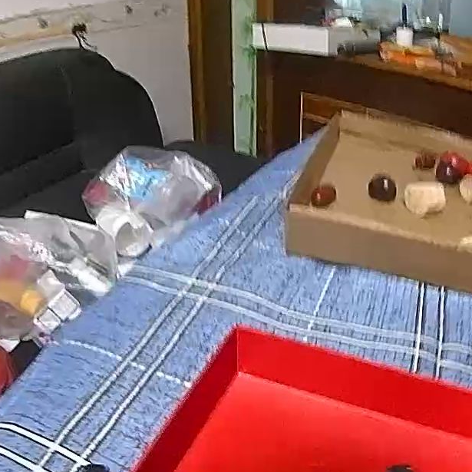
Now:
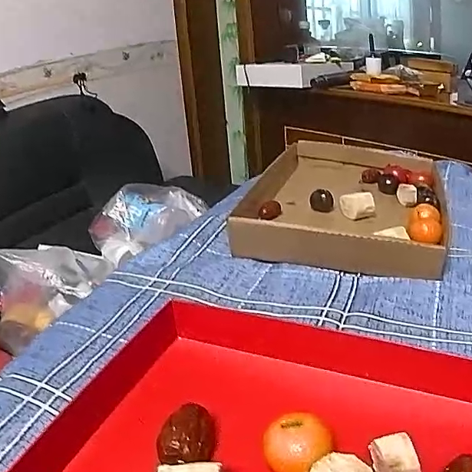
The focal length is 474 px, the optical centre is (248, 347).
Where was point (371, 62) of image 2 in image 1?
[403, 33]
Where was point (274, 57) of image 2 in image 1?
[296, 18]
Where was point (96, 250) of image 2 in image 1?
[90, 219]
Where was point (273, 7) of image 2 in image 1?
out of view
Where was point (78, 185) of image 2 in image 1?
[71, 146]
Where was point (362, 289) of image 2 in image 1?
[452, 312]
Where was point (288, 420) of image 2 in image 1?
out of view
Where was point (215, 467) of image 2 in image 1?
out of view
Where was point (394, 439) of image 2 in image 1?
out of view
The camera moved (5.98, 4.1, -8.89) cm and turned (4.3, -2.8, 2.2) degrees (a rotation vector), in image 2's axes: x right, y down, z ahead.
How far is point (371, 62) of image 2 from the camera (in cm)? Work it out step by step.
In image 1: (403, 33)
Lens distortion: too large to triangulate
Estimated depth ≈ 95.7 cm
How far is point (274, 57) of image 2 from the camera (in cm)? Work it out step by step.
In image 1: (296, 18)
Lens distortion: too large to triangulate
Estimated depth ≈ 111.0 cm
